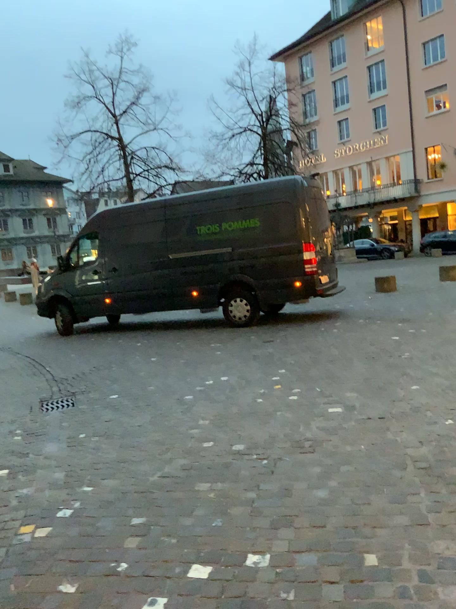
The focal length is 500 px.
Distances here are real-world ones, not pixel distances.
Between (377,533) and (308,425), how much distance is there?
5.14 feet

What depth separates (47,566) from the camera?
2.40 metres

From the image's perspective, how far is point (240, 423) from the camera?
4.18 metres

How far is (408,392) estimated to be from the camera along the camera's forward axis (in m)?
4.40

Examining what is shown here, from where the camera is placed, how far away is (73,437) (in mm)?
4316

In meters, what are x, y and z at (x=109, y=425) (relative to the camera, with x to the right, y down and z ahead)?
(-1.07, 1.16, 4.56)

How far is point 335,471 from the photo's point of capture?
10.1 ft

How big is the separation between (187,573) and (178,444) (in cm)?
165

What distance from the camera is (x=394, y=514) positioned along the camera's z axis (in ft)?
8.20

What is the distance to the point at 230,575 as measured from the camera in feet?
7.12

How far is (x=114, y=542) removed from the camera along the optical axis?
254 cm

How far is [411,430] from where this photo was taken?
3.54m

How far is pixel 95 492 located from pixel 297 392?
2292 mm

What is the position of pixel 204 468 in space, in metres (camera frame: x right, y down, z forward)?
(-0.15, 1.13, 3.34)

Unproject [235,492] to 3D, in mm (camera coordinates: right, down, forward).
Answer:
(48, 1135, 2943)

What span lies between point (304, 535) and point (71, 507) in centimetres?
143
